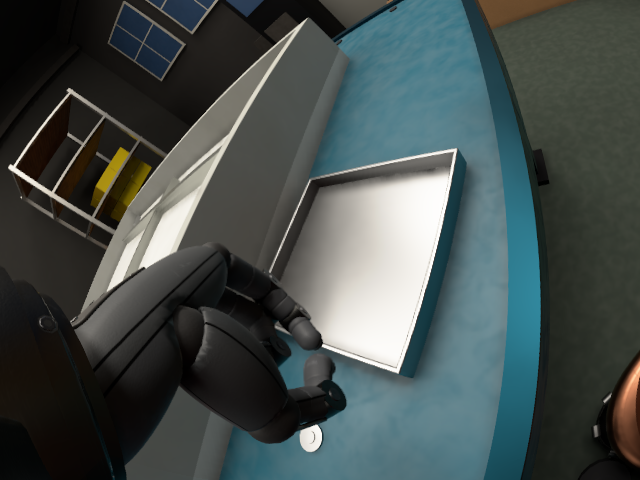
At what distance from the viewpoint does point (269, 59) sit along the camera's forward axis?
0.84 m

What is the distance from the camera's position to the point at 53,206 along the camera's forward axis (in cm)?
300.5

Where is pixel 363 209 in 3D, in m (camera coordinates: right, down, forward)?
(0.062, -0.043, 0.446)

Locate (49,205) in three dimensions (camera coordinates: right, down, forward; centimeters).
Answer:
(-432.8, -55.2, 375.1)

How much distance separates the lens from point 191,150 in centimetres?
134.7

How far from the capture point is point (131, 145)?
16.065 ft

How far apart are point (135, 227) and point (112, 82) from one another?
5017 mm

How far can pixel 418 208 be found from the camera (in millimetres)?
373

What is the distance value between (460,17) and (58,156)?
5.83m

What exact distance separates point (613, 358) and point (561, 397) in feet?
0.69

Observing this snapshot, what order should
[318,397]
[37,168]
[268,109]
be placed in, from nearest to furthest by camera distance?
[318,397] → [268,109] → [37,168]

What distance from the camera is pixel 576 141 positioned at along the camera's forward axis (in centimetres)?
102.0

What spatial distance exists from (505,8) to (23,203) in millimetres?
6366

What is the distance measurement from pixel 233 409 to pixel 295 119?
62.0 centimetres

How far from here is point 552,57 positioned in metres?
1.26

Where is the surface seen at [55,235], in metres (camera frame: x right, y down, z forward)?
(-4.184, -0.071, 3.789)

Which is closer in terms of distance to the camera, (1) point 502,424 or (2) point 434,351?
(1) point 502,424

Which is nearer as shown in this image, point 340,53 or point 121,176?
point 340,53

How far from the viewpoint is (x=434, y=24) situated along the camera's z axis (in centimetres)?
58.5

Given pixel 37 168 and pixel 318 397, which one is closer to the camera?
pixel 318 397

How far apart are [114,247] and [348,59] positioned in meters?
2.20

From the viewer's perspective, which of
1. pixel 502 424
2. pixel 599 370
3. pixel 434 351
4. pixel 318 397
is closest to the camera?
pixel 318 397

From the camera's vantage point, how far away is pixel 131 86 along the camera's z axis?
492.7 cm
